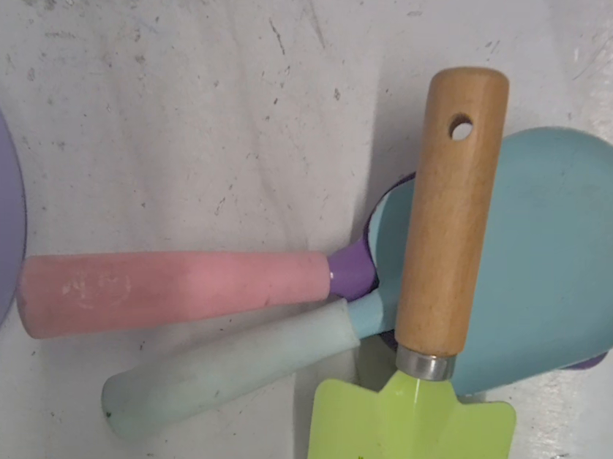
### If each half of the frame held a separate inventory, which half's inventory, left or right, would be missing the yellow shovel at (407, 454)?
Left.

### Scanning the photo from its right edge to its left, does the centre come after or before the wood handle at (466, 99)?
After.

